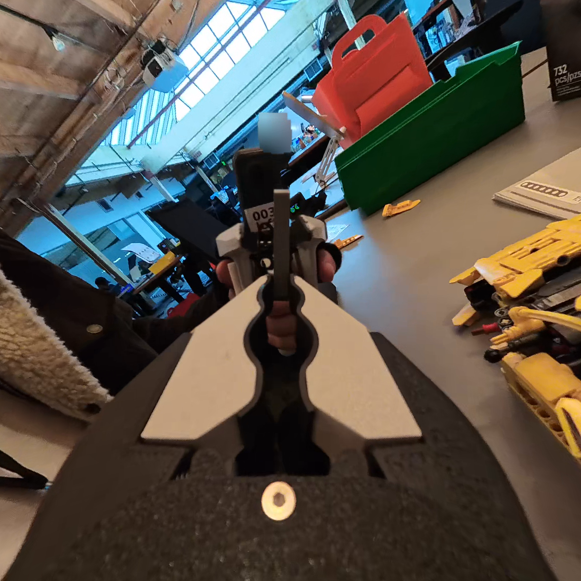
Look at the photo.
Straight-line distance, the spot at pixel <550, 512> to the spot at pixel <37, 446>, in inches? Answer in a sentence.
The actual distance between the spot at pixel <550, 512> and the spot at pixel <37, 446> is close to 14 inches.
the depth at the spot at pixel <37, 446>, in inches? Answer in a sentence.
Along the camera's viewing axis, the spot at pixel <37, 446> is 9 inches out.
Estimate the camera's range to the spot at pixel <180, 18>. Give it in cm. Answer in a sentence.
Measured from the camera, the spot at pixel <180, 18> is 413 centimetres away.
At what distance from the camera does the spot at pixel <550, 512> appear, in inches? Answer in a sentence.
Measured from the camera, the spot at pixel <550, 512> is 5 inches away.
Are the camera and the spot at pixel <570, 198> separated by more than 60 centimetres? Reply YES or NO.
NO
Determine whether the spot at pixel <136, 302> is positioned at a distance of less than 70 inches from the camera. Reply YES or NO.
NO
